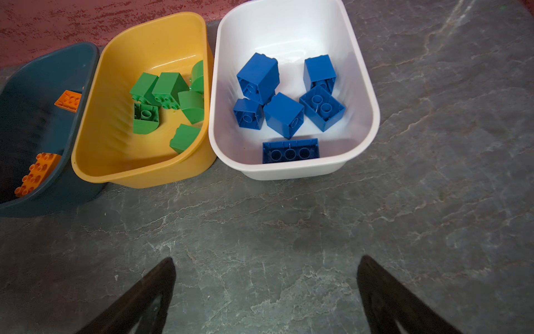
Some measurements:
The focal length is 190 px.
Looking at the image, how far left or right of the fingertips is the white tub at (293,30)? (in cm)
I'd say 5.1 cm to the right.

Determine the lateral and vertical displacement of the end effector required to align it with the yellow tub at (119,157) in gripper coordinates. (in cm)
It's 19.9 cm to the left and 2.5 cm down in the gripper's frame.

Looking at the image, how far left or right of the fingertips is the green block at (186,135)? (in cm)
I'd say 9.3 cm to the left.

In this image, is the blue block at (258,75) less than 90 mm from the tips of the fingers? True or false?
False

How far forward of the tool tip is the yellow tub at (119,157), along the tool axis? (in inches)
7.0 in from the fingertips.

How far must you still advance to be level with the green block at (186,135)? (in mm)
162 mm or so.

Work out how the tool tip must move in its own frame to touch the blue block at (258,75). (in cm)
In the end effector's own frame, reaching the blue block at (258,75) takes a move of 0.3 cm to the left, 7.3 cm up and 16.4 cm forward.

